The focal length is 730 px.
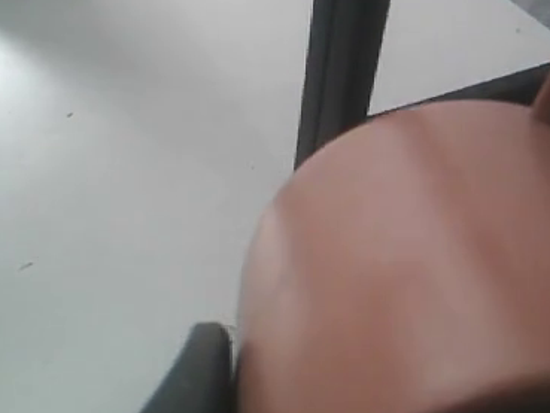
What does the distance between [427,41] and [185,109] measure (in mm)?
214

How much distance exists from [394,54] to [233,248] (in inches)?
9.41

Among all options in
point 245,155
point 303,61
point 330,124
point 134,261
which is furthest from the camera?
point 303,61

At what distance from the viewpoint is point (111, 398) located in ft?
1.213

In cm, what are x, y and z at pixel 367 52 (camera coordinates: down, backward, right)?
(-4.3, -20.4, 2.6)

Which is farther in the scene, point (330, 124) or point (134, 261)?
point (134, 261)

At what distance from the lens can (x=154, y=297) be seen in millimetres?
413

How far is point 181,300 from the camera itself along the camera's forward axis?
41.2 cm

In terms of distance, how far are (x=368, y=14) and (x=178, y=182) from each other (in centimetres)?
29.4

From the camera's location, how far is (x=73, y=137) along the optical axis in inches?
19.43

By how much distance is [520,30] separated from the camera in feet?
2.043

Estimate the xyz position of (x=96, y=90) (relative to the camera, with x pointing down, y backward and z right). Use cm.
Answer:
(-8.5, -52.8, -13.0)

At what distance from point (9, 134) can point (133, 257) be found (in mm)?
138

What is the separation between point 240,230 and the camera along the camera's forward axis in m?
0.450

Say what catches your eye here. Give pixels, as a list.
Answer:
- mug (476, 292)

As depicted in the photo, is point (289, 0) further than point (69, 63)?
Yes

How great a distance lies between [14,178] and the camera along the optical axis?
0.464m

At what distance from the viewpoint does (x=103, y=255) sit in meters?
0.430
